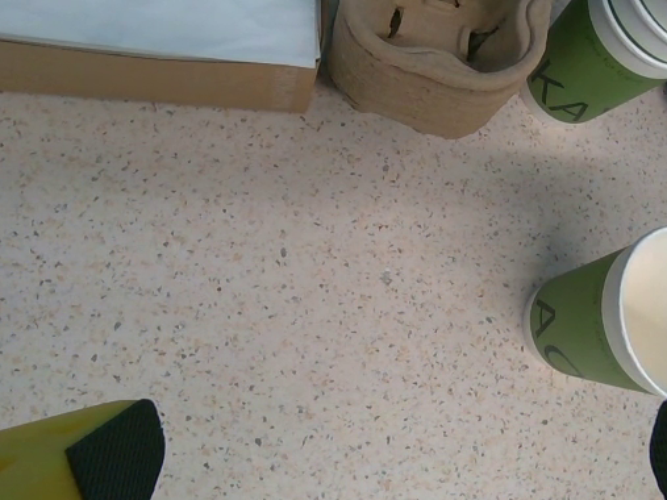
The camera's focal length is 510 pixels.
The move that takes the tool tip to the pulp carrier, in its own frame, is 1.7 cm to the right, 4.7 cm up and 24.8 cm forward.
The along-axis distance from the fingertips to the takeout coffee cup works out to 19.4 cm.
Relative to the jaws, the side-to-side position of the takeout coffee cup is 14.9 cm to the right.
